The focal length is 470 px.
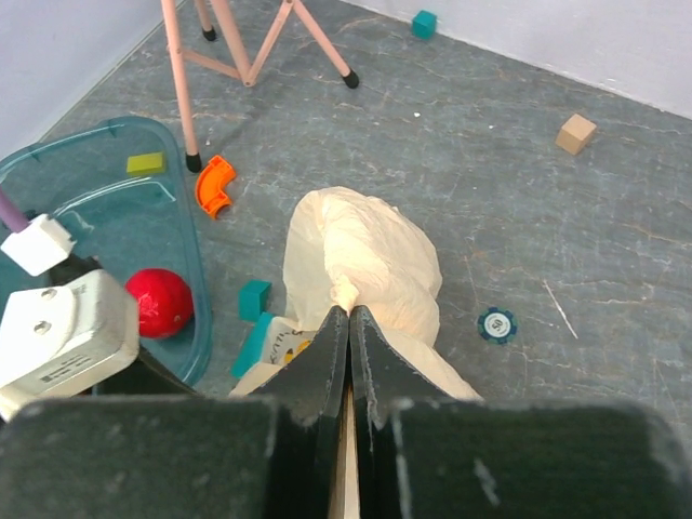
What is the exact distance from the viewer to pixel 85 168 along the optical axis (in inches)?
23.98

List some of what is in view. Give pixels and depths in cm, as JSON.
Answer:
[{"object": "teal tray", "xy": [105, 211], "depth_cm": 61.8}]

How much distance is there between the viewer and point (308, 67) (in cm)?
68.3

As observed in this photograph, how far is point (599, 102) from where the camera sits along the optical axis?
1.951 ft

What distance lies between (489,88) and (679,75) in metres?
0.219

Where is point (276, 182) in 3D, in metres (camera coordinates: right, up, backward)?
(-0.090, 0.099, -0.603)

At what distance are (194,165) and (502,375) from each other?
1.495 ft

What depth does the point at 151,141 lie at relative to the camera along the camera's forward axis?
0.582 m

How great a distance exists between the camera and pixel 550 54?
0.612 meters

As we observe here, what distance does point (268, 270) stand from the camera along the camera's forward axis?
21.71 inches

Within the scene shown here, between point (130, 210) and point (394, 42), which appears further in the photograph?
point (394, 42)

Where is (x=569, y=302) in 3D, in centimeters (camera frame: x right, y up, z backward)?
(23.8, -4.6, -49.1)

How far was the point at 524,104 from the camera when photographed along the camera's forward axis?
0.608 m

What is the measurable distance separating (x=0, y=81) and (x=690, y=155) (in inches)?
36.86

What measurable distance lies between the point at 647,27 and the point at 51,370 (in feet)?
2.115

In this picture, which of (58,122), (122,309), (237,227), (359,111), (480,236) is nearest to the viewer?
(122,309)

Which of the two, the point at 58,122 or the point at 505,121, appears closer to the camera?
the point at 505,121

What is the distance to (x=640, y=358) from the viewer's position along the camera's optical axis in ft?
1.504
